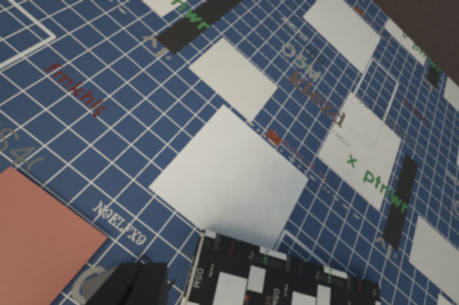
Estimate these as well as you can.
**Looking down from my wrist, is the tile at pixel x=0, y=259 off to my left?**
yes

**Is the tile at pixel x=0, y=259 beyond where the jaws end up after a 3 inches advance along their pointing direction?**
no

